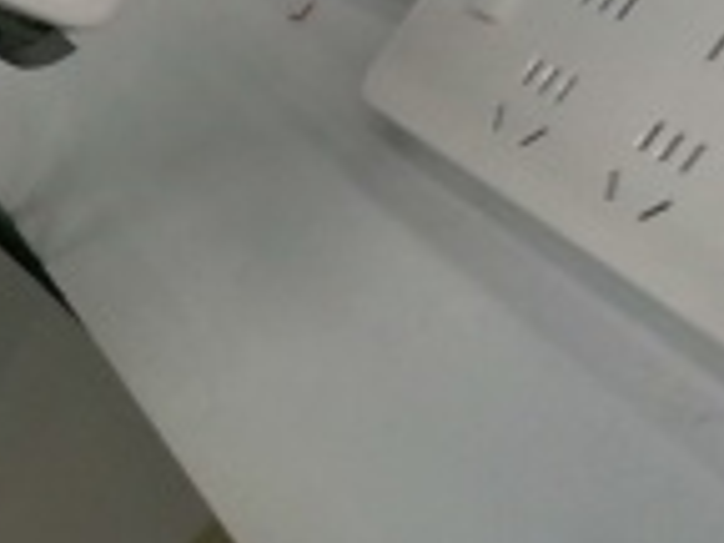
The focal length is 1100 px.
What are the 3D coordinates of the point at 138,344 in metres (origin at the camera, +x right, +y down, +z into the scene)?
(-0.082, 0.027, 0.393)

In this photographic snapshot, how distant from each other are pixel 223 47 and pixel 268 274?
0.361 feet

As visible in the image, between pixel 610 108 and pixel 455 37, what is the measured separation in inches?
2.31

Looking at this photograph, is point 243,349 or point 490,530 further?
point 243,349

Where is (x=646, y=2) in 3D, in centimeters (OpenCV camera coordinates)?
(6.9, -6.6, 27.8)

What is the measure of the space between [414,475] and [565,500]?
46 mm

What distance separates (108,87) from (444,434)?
0.25 meters

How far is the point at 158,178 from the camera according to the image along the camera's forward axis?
422 millimetres

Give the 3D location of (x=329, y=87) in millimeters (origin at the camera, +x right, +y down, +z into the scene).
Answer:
(-12, -63, 381)

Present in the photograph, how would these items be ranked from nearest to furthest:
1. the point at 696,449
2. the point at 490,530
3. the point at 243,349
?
1. the point at 696,449
2. the point at 490,530
3. the point at 243,349

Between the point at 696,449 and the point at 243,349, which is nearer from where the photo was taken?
the point at 696,449

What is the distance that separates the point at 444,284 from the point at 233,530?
0.327 ft

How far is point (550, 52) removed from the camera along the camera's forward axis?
0.29m

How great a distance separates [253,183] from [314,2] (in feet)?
0.24

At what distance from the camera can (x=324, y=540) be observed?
1.026 ft

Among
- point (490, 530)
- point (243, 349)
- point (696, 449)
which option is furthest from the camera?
point (243, 349)

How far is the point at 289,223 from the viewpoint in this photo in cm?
36.8

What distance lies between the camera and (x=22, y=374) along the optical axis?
1494 mm

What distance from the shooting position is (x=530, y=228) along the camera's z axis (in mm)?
309

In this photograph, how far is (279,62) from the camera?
40.2cm

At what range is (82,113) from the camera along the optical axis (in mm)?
474

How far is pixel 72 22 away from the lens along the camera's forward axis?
197mm
